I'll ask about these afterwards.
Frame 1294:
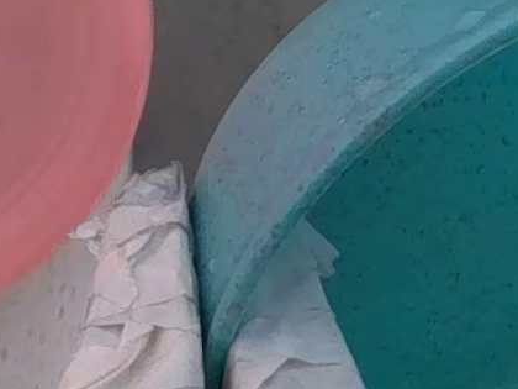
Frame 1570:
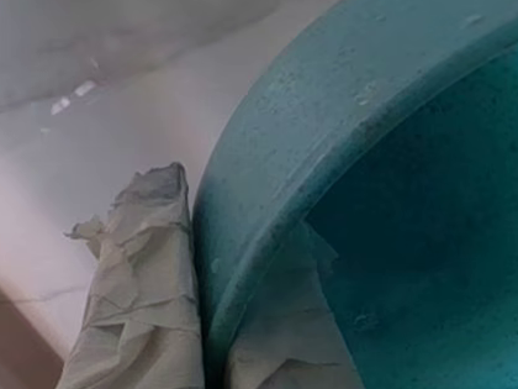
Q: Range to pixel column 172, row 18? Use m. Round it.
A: 0.38
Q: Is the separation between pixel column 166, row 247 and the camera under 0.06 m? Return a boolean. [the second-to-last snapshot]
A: False
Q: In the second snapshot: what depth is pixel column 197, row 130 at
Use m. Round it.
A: 0.41
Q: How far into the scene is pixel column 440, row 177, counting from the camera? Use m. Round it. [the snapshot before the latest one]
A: 0.17
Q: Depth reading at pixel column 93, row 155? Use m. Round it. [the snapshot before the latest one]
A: 0.29
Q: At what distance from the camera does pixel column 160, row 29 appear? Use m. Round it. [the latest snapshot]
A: 0.38
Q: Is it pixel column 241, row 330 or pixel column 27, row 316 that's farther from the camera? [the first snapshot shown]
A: pixel column 27, row 316
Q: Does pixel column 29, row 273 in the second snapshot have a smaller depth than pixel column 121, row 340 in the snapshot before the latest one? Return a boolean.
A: False
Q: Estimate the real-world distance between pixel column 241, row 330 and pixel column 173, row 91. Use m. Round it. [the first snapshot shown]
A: 0.46
